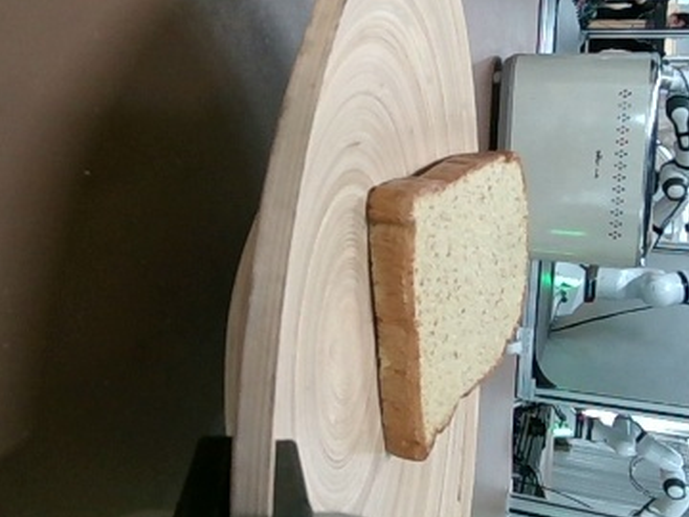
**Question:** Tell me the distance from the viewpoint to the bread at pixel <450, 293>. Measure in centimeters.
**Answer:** Roughly 26.1 centimeters.

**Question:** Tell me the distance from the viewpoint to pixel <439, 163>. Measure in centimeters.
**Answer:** Roughly 28.6 centimeters.

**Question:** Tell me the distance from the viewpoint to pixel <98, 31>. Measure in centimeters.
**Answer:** Roughly 17.8 centimeters.

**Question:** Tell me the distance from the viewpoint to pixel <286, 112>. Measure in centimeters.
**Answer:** Roughly 14.0 centimeters.

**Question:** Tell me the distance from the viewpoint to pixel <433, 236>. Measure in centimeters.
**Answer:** Roughly 24.1 centimeters.

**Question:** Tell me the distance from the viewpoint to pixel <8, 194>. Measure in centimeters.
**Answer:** Roughly 15.6 centimeters.

